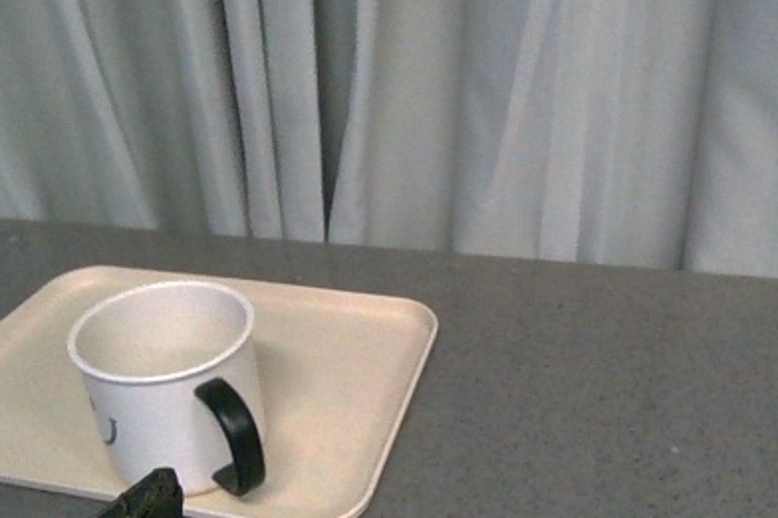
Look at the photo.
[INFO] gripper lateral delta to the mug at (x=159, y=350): left 17 cm
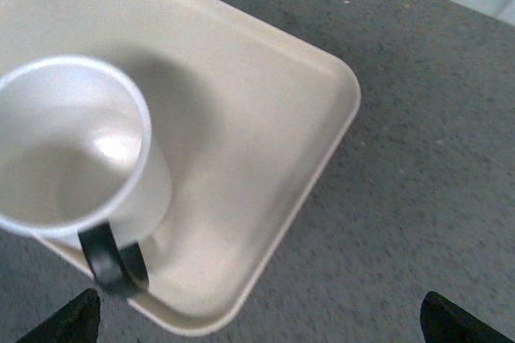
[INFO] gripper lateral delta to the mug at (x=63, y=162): left 12 cm
